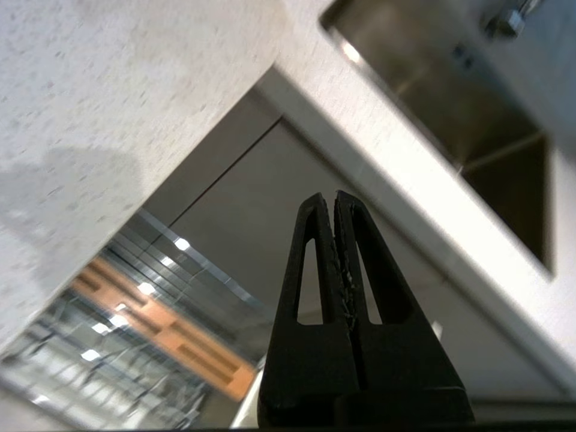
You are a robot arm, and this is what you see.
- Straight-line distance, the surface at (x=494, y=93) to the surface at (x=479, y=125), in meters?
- About 0.083 meters.
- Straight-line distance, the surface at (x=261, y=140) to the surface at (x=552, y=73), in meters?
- About 0.692 meters.
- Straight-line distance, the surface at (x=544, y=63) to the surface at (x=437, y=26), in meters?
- About 0.242 meters.
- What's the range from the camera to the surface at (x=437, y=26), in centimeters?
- 77.1 centimeters from the camera.
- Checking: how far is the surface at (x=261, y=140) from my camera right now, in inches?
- About 19.0 inches.
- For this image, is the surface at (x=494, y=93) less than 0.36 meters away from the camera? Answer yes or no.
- No
